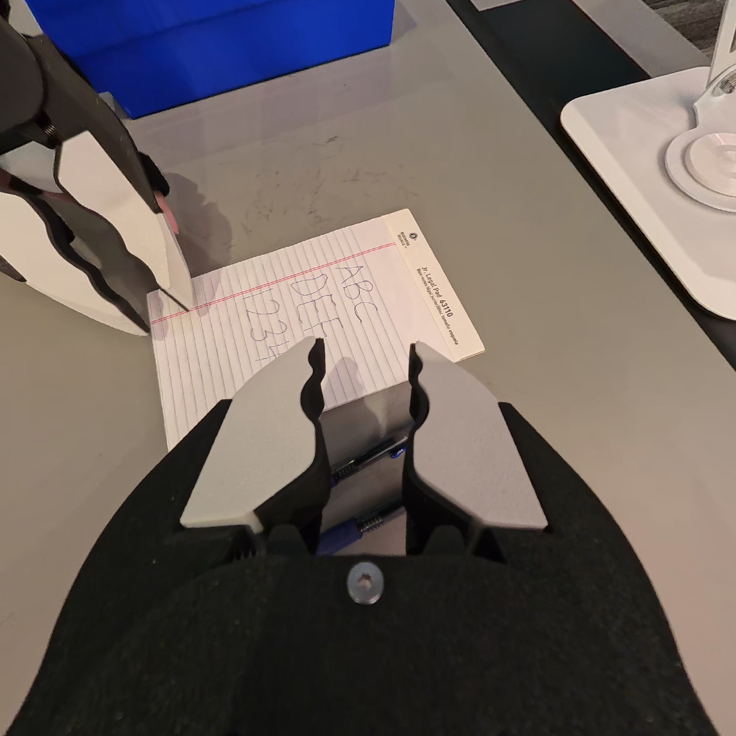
From this vantage point, how far off is the surface at (77, 16)?
A) 27 mm
B) 223 mm
C) 110 mm
D) 54 mm

B

I'm trying to figure out if the surface at (273, 370) or the surface at (400, 352) is closer to the camera. Which?
A) the surface at (273, 370)
B) the surface at (400, 352)

A

What's the depth of the surface at (661, 115) in this frame?
A) 472 mm
B) 867 mm
C) 257 mm

C

